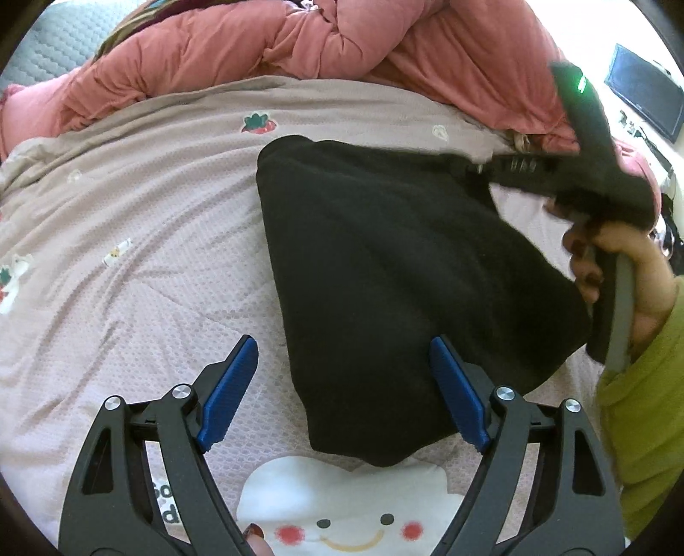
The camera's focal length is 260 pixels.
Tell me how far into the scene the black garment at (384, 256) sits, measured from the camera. ~13.2 centimetres
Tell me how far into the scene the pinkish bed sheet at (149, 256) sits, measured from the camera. ~17.9 centimetres
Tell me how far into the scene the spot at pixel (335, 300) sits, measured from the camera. ~12.0 centimetres
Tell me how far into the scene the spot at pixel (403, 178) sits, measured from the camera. ~19.1 centimetres
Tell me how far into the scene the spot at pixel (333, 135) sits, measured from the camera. ~30.5 centimetres
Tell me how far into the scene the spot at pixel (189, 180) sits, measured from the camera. ~22.8 centimetres
